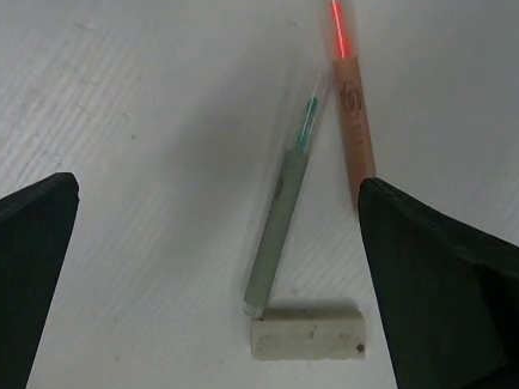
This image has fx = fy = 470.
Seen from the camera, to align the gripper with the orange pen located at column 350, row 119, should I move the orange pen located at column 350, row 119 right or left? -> left
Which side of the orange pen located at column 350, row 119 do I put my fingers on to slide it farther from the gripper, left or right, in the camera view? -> left
